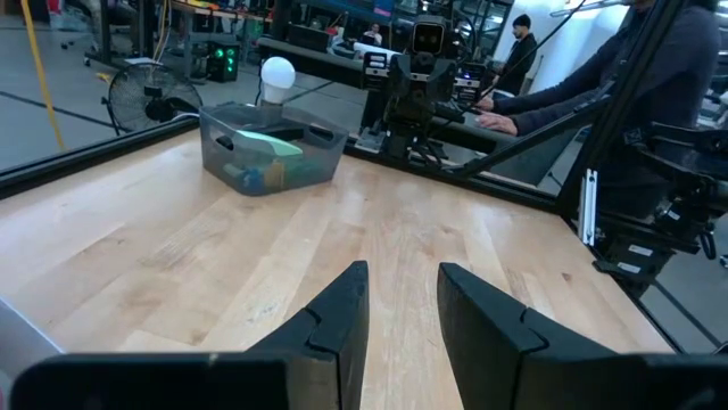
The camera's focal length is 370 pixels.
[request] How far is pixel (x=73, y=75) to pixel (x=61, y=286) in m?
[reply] 4.353
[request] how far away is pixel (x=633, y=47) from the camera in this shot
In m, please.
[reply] 0.619
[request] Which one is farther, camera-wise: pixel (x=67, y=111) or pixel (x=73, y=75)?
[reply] pixel (x=73, y=75)
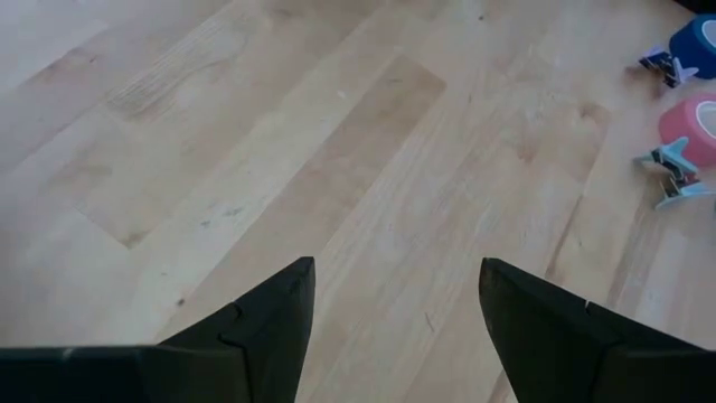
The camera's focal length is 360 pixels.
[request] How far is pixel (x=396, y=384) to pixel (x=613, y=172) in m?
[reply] 0.249
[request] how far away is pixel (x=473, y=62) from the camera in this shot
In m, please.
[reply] 0.320
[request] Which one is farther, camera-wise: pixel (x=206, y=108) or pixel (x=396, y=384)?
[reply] pixel (x=206, y=108)
